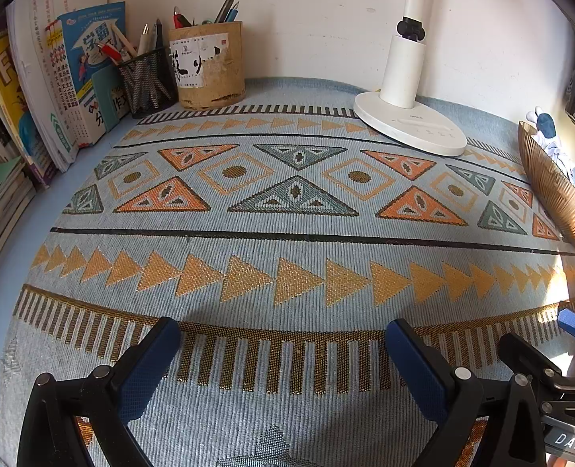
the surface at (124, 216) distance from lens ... 159 millimetres
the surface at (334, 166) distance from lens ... 199 millimetres
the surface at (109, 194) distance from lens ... 177 millimetres
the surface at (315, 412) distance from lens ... 86 millimetres
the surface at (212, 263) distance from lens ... 135 millimetres
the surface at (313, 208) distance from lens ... 165 millimetres
